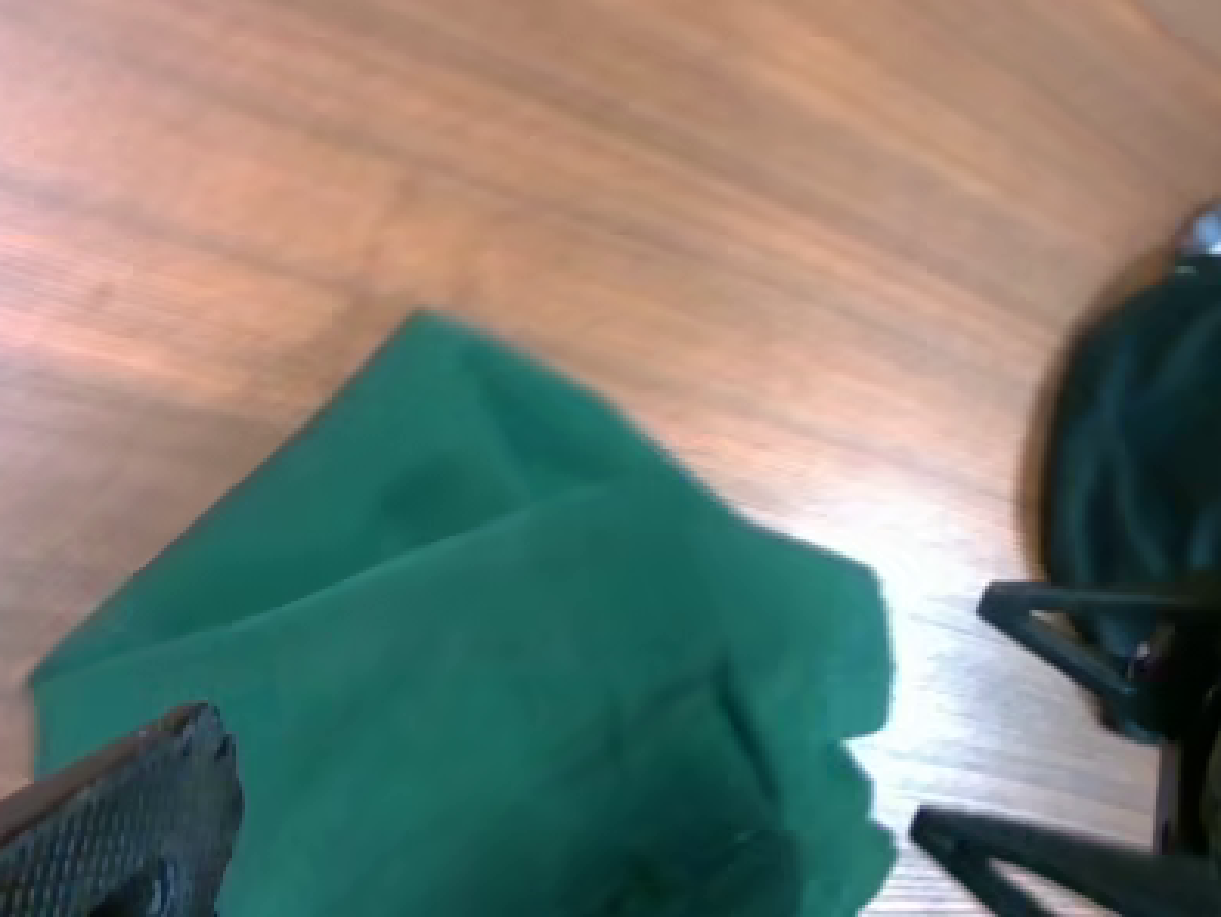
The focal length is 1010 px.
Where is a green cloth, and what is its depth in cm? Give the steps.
Position in the image: (546, 676)
Edge pixels: (72, 635), (884, 635)
Span in pixels = 884 − 72 = 812 px
Real span ≈ 31.3 cm
Distance = focal length × real span / span in pixels = 1010 × 31.3 / 812 = 38.9 cm
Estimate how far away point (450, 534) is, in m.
0.353
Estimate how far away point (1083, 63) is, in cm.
59.0
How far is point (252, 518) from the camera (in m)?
0.319
